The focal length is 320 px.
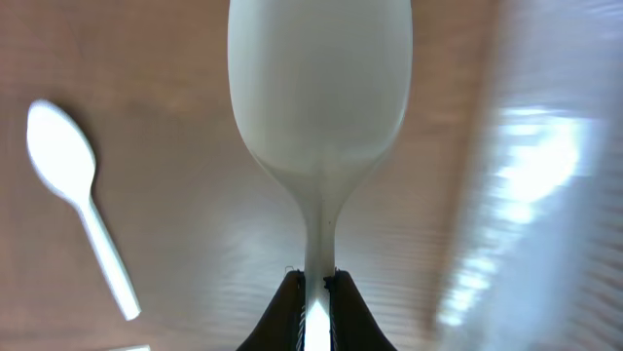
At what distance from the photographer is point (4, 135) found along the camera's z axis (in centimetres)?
24.2

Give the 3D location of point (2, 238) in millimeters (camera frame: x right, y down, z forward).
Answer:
(-249, 50, 250)

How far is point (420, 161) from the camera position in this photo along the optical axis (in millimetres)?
260

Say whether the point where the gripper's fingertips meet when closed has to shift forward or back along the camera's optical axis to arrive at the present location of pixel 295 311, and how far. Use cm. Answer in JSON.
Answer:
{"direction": "back", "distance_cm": 2.4}

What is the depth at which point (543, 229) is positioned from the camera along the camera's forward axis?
0.268 meters

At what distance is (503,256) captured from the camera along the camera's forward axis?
270 mm

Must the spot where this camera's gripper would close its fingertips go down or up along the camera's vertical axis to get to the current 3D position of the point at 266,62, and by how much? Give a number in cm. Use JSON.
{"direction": "up", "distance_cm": 9.5}

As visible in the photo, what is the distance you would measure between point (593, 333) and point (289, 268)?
27.8 centimetres

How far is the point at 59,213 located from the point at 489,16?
0.378 m

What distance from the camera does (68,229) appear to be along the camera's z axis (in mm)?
252

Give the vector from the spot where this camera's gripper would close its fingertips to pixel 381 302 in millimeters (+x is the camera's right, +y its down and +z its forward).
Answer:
(59, 75, 176)

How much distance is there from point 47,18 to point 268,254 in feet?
0.809

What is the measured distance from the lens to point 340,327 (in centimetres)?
6.3

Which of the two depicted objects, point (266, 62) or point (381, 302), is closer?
point (266, 62)

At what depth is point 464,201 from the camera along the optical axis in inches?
10.41

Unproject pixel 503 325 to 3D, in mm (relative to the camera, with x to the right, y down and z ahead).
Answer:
(168, 132, 277)

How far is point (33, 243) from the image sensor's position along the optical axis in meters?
0.252

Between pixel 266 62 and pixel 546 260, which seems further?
pixel 546 260

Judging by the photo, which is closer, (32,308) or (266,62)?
(266,62)

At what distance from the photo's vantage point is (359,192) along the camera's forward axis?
26.0 cm

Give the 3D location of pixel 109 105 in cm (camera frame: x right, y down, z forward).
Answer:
(-15.9, -5.5, 24.4)

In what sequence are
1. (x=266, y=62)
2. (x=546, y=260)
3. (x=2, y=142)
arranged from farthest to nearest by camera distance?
1. (x=546, y=260)
2. (x=2, y=142)
3. (x=266, y=62)

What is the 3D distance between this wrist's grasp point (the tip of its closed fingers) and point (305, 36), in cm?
13.3

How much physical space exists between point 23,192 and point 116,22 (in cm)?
15.2

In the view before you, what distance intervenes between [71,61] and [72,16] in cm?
3.4

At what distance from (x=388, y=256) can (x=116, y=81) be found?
25.9 cm

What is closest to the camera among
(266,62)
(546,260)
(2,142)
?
(266,62)
